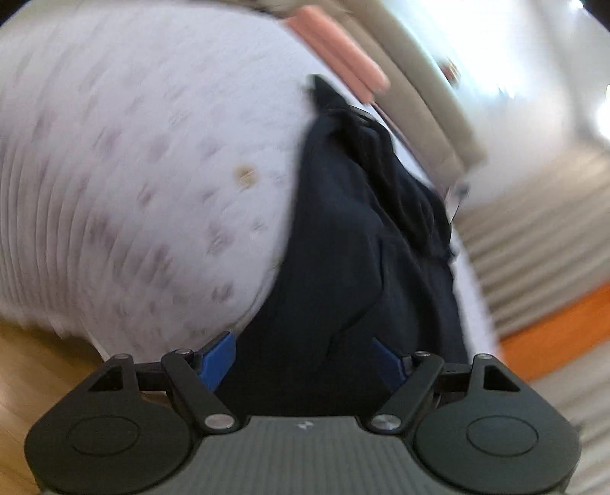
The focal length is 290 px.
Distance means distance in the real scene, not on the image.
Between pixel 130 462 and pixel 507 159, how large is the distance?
294.7 centimetres

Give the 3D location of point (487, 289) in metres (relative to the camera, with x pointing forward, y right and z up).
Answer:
(1.855, 1.353, -0.175)

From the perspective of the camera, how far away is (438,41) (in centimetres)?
145.7

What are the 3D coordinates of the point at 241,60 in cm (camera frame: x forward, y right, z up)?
(25.6, -7.8, 23.7)

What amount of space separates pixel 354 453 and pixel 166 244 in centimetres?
14.1

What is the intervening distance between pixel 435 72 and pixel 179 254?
2166mm

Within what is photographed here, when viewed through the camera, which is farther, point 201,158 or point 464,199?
point 464,199

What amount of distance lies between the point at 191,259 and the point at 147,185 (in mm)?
50

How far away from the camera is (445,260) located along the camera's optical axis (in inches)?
21.74

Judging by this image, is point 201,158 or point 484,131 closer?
point 201,158

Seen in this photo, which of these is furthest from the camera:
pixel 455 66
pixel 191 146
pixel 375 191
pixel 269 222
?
pixel 455 66

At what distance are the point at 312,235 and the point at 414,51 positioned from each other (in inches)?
79.10

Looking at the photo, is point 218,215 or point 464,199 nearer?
point 218,215

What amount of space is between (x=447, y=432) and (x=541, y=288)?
2.162 m

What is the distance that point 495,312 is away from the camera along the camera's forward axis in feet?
5.617

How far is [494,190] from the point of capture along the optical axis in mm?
2299

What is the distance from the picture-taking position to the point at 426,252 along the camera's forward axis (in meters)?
0.455

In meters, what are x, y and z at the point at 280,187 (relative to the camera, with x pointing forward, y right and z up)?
(0.214, -0.023, 0.061)

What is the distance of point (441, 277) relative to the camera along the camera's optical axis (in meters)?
0.483

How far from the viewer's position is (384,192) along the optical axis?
417 mm

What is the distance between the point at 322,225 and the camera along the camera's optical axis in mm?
228

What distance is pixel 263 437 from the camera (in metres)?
0.053

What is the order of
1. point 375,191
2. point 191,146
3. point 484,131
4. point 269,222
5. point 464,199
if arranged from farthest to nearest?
point 464,199 > point 484,131 > point 375,191 > point 269,222 > point 191,146
